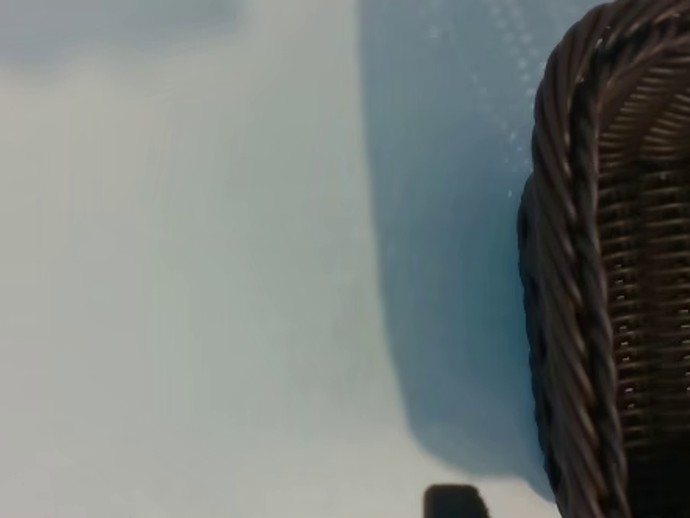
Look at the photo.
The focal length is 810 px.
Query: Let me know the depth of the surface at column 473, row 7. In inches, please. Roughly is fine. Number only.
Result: 14
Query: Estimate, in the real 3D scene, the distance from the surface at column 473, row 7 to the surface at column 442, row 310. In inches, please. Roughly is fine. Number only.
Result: 5
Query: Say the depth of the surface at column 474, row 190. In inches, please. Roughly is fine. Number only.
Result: 14
